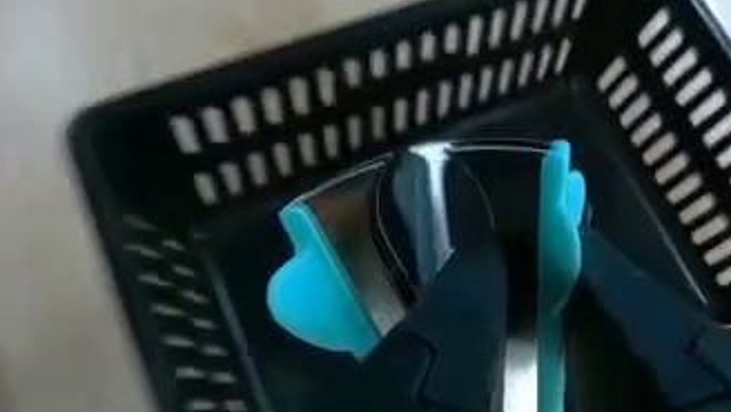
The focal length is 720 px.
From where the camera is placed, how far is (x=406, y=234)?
0.195 m

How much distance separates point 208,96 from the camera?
0.164 meters

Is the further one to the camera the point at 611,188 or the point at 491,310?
the point at 611,188

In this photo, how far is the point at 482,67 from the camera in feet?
0.653

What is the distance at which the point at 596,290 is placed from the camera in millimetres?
81

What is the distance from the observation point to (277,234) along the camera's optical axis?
0.205 meters

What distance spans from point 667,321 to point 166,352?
3.98 inches

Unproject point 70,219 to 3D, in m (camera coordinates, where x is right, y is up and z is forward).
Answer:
(-0.076, -0.003, 0.205)

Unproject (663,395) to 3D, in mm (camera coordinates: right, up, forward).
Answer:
(25, -16, 60)

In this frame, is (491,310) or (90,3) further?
(90,3)

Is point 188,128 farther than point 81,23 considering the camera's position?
No

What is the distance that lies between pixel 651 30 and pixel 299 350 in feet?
0.424

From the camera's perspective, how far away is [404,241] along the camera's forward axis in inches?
7.64

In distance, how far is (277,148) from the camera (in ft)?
0.625

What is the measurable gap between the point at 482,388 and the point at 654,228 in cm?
16.4

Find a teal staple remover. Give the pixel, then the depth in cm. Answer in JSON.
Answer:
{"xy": [431, 232], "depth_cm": 19.2}

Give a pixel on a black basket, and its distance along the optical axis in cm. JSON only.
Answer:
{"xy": [725, 174], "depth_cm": 18.6}

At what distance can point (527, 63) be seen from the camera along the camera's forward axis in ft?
0.677

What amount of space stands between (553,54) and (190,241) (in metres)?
0.115
